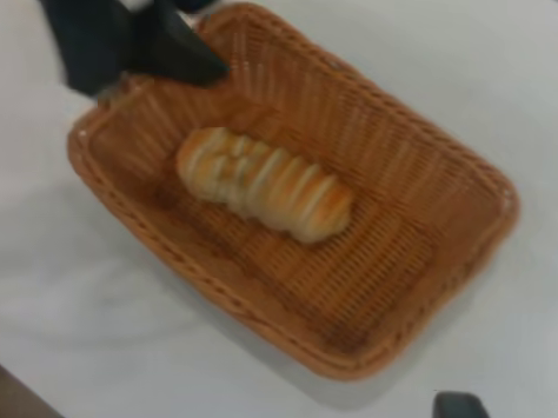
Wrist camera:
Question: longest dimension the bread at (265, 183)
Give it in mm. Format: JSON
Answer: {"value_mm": 145}

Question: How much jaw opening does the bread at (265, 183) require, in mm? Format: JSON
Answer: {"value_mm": 59}

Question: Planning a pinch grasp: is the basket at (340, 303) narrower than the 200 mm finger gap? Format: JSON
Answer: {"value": false}

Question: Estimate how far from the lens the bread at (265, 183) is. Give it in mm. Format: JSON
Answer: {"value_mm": 552}

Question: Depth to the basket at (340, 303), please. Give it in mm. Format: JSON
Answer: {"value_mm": 561}

